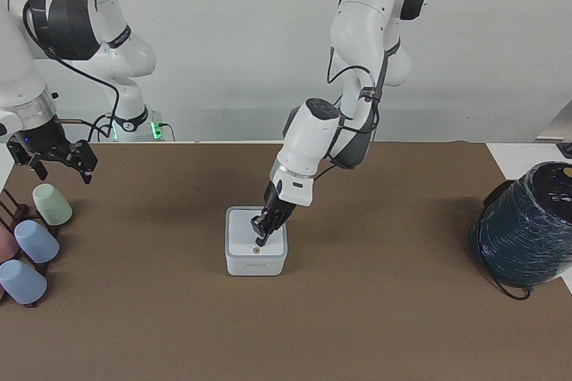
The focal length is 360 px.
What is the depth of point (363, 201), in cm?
110.8
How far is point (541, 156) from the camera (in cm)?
124.9
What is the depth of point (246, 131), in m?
2.037
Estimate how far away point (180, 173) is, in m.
1.165
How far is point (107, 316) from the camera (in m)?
0.885
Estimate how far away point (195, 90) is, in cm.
179.9
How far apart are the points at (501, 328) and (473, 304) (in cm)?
7.7
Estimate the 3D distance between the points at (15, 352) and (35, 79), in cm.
62.7
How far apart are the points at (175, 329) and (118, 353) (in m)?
0.137
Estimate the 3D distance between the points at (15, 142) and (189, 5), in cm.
109.8
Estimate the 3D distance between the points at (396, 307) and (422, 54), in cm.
132.1
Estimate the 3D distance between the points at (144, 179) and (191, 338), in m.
0.528
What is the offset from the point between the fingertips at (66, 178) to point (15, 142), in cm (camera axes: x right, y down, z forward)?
-4.9, -5.7, -8.4
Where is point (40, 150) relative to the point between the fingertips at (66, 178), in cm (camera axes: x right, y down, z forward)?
1.5, -3.6, -11.8
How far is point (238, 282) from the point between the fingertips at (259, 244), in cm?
13.7
